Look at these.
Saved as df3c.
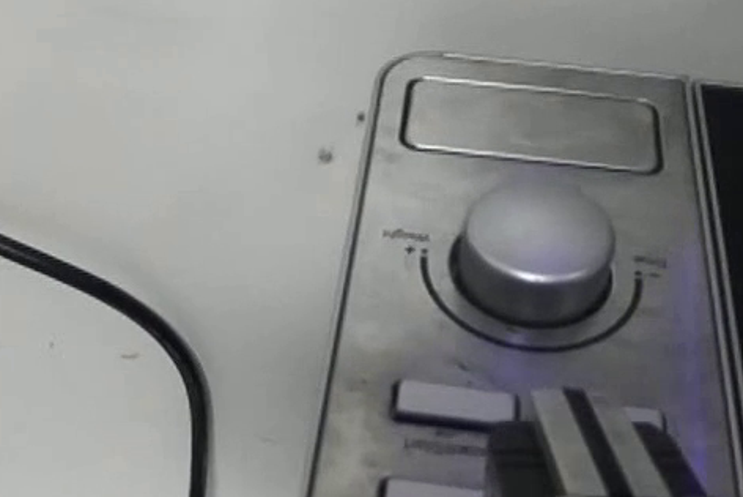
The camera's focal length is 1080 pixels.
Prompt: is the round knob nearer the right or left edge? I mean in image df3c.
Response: Right

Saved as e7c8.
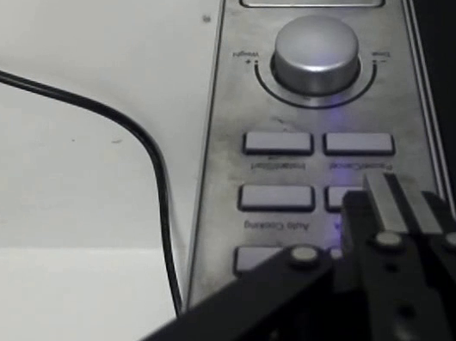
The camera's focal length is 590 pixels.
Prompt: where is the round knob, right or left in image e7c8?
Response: Right

